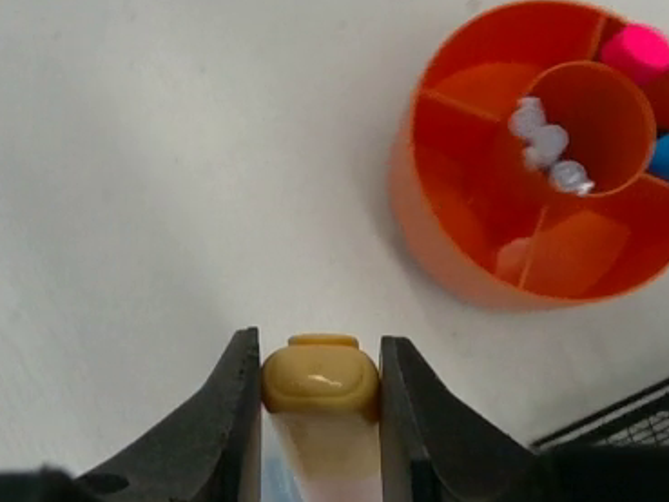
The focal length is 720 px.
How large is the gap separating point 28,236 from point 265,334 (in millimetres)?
145

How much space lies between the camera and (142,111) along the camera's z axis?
41.7cm

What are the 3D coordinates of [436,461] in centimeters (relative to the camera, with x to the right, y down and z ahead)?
(1.2, 2.4, 8.1)

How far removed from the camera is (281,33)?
43.3 centimetres

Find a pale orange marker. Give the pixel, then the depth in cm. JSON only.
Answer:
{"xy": [323, 379], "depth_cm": 13.3}

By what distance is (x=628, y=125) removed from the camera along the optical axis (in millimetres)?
318

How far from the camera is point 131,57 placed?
0.423m

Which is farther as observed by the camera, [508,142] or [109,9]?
[109,9]

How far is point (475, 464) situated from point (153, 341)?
336 mm

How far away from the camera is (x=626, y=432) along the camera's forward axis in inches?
15.63

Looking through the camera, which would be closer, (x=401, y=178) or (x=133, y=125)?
(x=401, y=178)

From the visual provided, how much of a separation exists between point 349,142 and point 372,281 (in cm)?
8.4

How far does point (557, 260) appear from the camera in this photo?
38.5 centimetres

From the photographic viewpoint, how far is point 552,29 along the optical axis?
358mm

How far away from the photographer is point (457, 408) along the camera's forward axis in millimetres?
101

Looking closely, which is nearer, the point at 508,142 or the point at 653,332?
the point at 508,142

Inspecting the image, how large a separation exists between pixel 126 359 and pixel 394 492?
31.5 centimetres

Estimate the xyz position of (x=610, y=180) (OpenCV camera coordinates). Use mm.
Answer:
(126, -32, 324)
